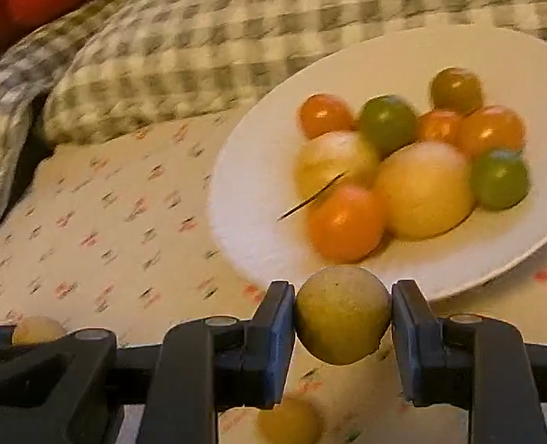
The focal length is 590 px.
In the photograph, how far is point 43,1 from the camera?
61.1cm

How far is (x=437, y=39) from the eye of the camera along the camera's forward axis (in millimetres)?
346

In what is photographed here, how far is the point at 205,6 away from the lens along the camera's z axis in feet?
1.500

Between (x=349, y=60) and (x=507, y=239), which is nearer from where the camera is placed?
(x=507, y=239)

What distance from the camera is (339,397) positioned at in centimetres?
25.4

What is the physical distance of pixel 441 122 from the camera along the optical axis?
291 mm

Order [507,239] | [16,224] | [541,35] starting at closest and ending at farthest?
1. [507,239]
2. [541,35]
3. [16,224]

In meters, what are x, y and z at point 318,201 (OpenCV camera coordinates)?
(0.020, -0.010, 0.269)

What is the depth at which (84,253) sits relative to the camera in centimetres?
40.3

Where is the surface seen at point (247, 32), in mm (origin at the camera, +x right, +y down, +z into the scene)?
(-22, -141, 425)

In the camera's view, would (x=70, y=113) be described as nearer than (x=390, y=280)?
No

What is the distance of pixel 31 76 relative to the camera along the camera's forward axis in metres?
0.537

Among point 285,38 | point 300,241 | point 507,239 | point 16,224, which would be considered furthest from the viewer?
point 16,224

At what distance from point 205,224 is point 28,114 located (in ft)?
0.823

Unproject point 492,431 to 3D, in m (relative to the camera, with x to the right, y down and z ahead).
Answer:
(0.026, 0.026, 0.065)

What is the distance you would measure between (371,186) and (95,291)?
0.636ft

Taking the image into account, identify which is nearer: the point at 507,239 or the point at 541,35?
the point at 507,239

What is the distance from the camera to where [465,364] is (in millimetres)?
97

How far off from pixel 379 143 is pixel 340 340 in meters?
0.181

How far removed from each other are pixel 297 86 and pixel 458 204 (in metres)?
0.150

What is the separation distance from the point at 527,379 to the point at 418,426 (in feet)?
0.550

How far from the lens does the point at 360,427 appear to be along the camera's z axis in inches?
9.43

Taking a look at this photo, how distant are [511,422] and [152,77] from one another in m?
0.433
